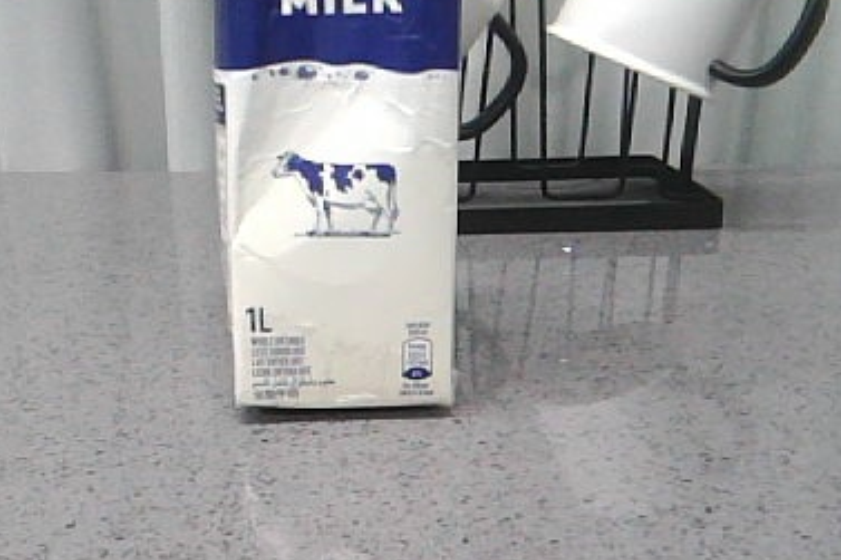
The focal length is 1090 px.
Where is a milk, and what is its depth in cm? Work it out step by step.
Position in the image: (335, 76)
Opposite edges: (220, 167), (456, 171)
Apparent size = sqrt((456 - 220)**2 + (171 - 167)**2) = 236 px
Real size ~ 7.3 cm
Depth = focal length * real size / apparent size = 1090 * 7.3 / 236 = 33.7 cm
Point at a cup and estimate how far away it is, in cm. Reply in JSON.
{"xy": [661, 3], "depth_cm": 51.8}
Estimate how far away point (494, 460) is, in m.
0.344
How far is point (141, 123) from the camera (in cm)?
75.4
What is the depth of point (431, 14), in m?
0.320
